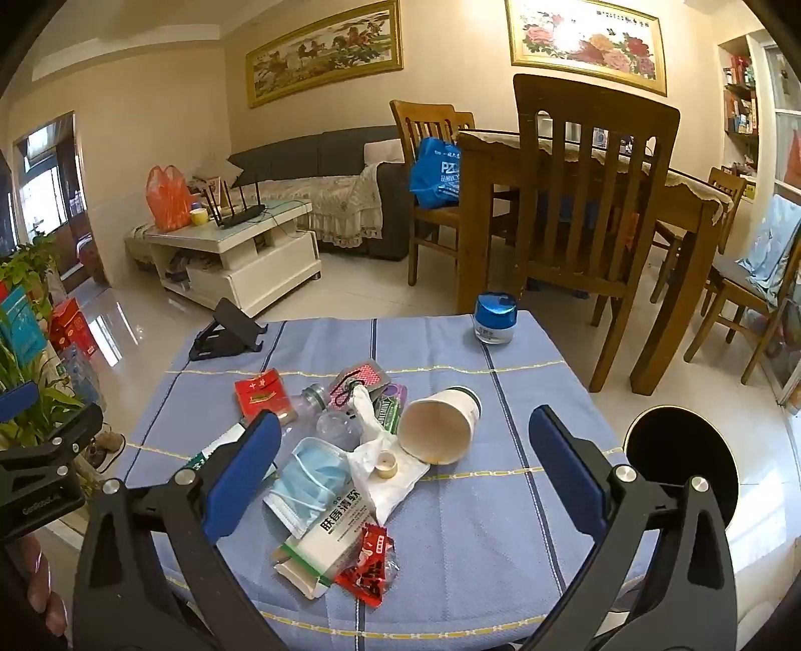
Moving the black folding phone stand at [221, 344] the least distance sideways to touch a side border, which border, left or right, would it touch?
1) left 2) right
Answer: 1
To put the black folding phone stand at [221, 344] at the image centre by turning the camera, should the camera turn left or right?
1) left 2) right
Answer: 1
